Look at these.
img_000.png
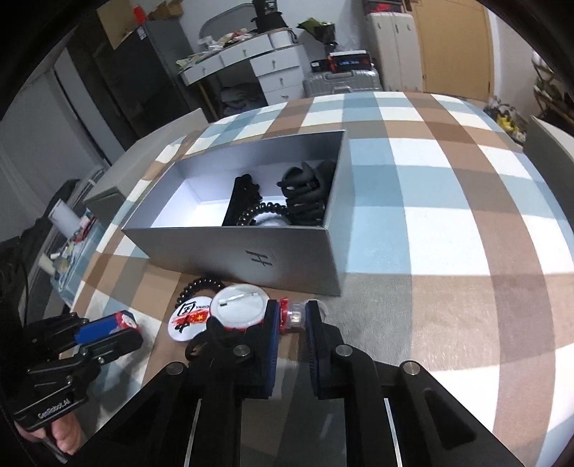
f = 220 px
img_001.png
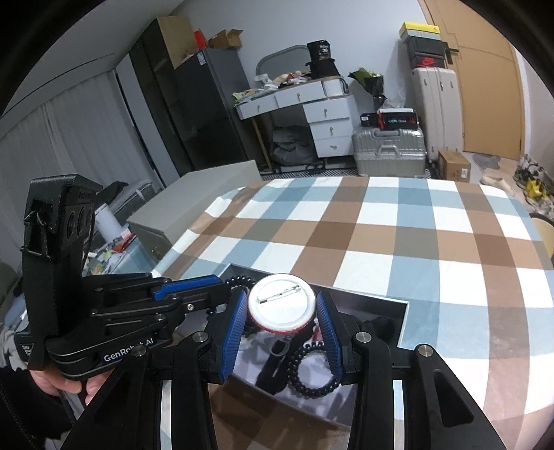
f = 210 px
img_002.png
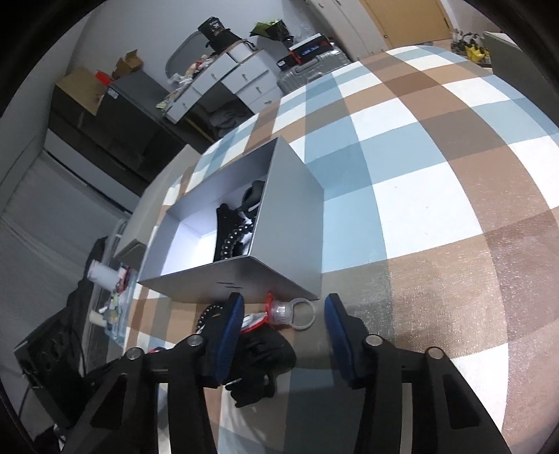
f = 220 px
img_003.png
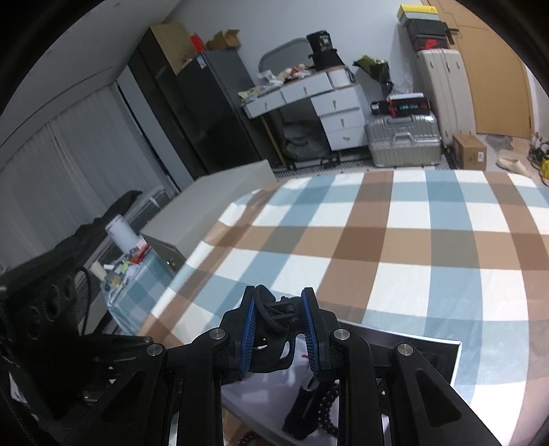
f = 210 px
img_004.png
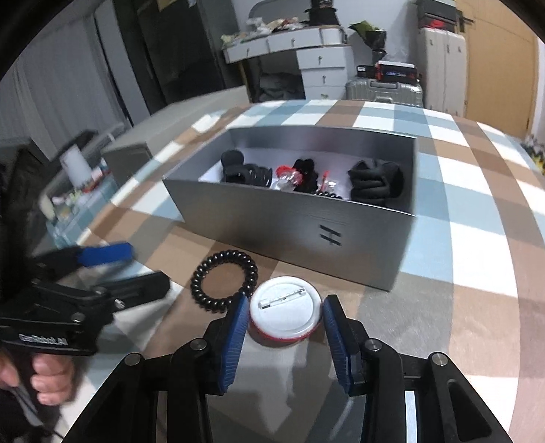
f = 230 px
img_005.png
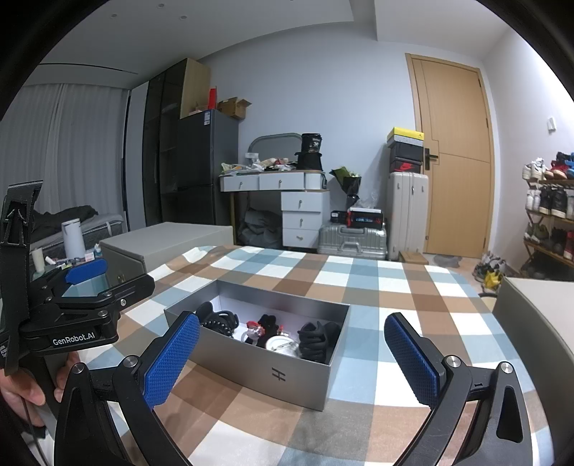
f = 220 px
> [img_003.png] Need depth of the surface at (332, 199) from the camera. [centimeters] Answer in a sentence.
Seen from the camera, the surface at (332, 199) lies at a depth of 37.3 centimeters.
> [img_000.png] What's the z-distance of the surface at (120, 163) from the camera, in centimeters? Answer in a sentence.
The estimated depth of the surface at (120, 163) from the camera is 50.2 centimeters.
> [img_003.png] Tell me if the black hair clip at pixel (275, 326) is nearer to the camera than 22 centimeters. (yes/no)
Yes
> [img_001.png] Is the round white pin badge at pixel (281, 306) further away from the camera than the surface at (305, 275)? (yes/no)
No
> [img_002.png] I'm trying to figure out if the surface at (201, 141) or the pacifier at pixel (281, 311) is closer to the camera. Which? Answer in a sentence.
Between the pacifier at pixel (281, 311) and the surface at (201, 141), the nearer to the camera turns out to be the pacifier at pixel (281, 311).
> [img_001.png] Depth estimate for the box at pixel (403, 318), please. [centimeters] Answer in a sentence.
The photo places the box at pixel (403, 318) at a depth of 12.5 centimeters.
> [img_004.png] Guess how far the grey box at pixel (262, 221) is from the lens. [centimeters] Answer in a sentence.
Measured from the camera, the grey box at pixel (262, 221) is 14.2 centimeters away.
